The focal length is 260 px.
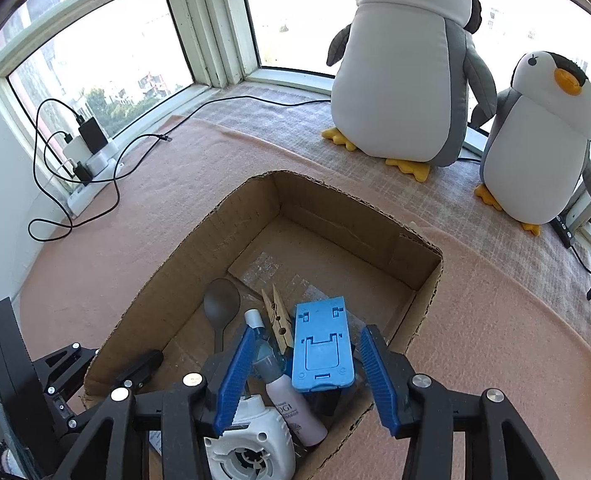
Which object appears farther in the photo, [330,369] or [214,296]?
[214,296]

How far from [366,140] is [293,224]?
0.14 m

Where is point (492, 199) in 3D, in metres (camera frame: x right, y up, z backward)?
(0.236, 0.055, -0.244)

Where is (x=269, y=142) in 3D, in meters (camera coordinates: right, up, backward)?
(-0.037, 0.136, -0.343)

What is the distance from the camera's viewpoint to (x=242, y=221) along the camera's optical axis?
230 millimetres

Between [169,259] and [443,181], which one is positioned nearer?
[169,259]

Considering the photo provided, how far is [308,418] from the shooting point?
13.7 centimetres

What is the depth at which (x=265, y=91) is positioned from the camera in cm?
46.0

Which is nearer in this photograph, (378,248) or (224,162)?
(378,248)

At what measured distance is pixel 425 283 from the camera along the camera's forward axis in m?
0.18

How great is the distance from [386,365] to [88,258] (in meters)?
0.39

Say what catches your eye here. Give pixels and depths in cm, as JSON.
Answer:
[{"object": "wooden clothespin", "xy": [277, 319], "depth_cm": 19.0}, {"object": "open cardboard box", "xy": [172, 266], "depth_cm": 18.5}, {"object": "grey spoon", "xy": [222, 303], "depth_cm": 20.6}, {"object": "blue phone stand", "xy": [324, 349], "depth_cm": 15.1}]

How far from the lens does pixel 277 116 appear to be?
0.40 metres

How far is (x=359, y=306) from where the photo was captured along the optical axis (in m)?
0.20

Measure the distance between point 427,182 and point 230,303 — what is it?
0.838 ft

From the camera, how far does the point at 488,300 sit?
0.615ft

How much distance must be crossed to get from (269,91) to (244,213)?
0.36 meters

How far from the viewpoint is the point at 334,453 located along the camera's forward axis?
3.82 inches
